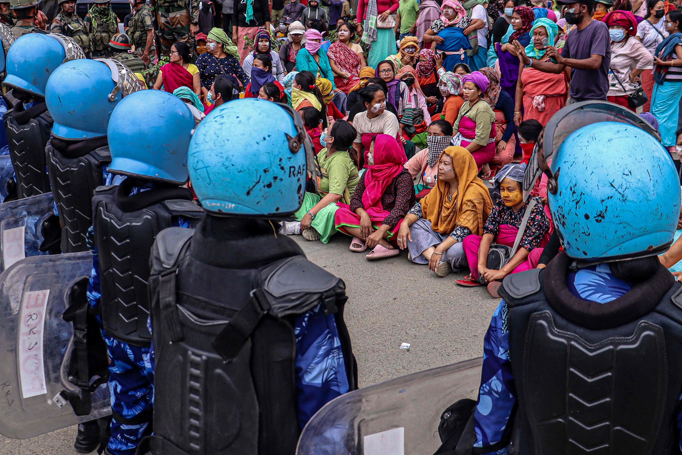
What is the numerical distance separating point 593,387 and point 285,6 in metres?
15.7

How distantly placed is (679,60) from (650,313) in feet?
25.0

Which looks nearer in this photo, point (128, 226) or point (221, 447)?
point (221, 447)

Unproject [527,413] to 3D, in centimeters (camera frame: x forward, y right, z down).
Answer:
(161, 43, 43)

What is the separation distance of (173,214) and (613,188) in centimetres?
148

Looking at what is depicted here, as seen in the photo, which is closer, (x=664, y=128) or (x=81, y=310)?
(x=81, y=310)

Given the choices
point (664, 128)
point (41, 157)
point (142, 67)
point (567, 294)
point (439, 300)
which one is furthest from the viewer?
point (142, 67)

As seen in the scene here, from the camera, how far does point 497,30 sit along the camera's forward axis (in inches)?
400

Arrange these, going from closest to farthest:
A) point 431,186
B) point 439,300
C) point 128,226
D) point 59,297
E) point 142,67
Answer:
point 128,226 < point 59,297 < point 439,300 < point 431,186 < point 142,67

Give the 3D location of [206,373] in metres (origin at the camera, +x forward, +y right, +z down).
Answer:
(1.72, -0.33, 0.36)

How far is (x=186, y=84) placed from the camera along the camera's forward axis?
9.45 metres

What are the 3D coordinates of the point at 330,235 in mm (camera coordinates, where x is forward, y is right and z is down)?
(6731, -98, 82)

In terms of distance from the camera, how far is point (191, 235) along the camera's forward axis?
1896 millimetres

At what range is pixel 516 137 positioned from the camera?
25.7 feet

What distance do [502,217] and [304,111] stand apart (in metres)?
2.87

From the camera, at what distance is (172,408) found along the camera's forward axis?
1812mm

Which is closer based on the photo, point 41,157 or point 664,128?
point 41,157

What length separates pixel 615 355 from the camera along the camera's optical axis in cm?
146

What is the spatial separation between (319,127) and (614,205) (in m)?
6.76

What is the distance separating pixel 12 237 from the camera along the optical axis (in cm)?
355

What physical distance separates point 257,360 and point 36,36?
317 cm

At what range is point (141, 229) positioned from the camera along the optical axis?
2.38 m

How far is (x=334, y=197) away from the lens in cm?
669
